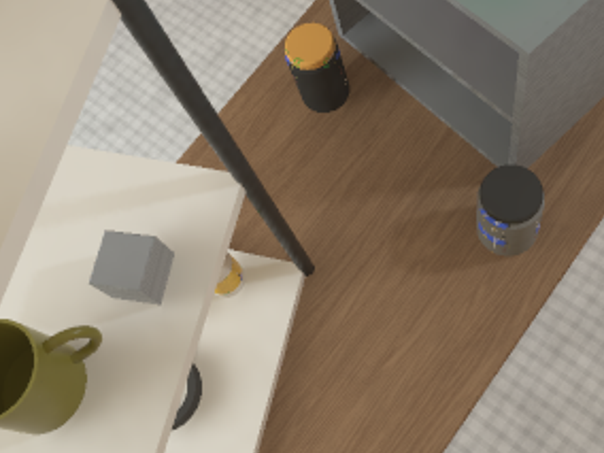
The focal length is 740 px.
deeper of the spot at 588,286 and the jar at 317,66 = the spot at 588,286
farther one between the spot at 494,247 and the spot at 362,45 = the spot at 362,45
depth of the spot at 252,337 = 929 mm
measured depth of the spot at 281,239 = 829 mm
